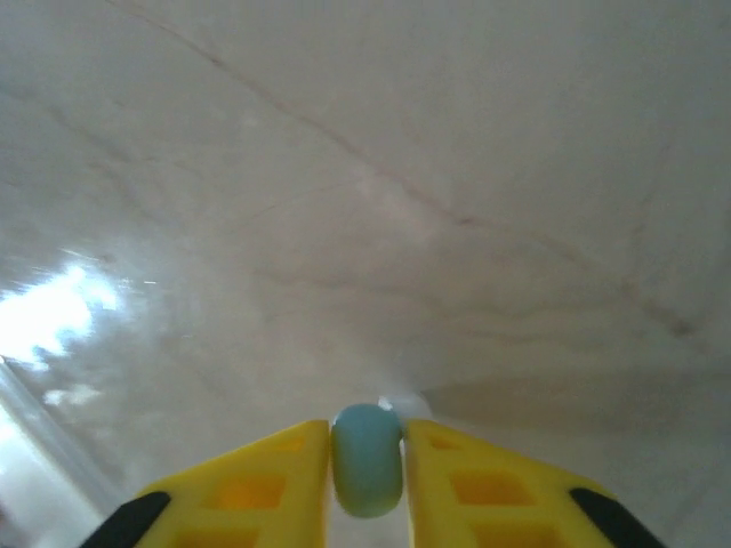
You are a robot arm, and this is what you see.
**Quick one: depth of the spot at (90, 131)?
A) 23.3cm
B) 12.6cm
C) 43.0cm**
B

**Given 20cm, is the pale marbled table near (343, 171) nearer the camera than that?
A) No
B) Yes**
B

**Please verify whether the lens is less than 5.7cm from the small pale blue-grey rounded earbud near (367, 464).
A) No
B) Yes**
A

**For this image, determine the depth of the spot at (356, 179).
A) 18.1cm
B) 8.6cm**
B

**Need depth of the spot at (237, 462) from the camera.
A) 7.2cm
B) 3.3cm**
A

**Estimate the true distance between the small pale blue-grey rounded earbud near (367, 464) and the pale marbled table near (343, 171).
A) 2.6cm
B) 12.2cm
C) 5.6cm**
C

